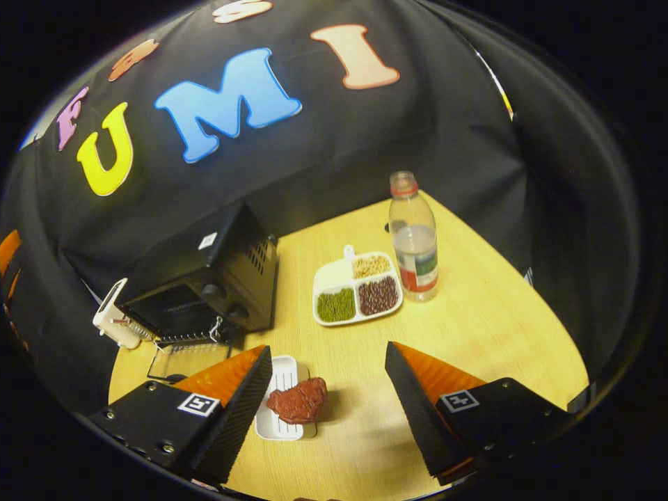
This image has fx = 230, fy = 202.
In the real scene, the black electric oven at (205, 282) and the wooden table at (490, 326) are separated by 17 in, point to point.
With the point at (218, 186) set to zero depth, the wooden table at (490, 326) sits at -11 in.
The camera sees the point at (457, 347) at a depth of 10 in.
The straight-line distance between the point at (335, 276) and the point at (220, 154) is 18 in.
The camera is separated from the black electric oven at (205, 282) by 12 in.
